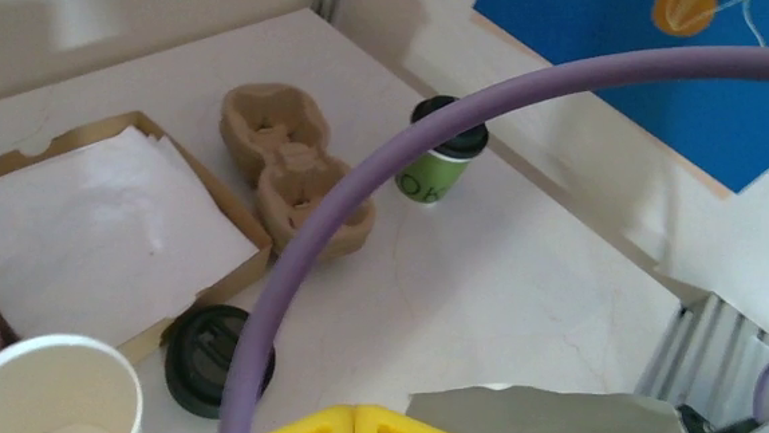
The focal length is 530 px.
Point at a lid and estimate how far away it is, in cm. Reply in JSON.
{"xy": [201, 338], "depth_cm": 42.7}
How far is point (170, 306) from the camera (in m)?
0.450
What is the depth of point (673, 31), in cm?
60.0
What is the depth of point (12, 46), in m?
0.553
